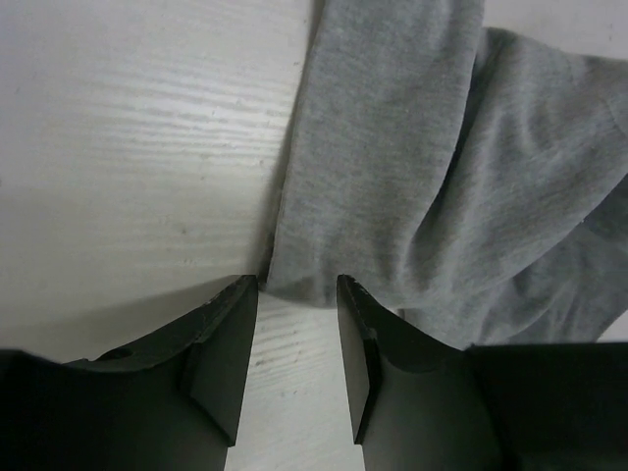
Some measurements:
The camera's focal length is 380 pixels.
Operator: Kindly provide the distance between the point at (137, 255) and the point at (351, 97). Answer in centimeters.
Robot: 10.7 cm
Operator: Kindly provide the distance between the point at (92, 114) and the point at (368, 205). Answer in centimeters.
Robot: 11.0 cm
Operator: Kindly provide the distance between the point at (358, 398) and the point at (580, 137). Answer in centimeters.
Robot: 19.1 cm
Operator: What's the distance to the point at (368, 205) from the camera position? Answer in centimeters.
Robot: 16.9 cm
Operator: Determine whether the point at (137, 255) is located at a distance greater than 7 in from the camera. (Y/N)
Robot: N
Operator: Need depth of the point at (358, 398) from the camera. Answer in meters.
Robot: 0.086 m
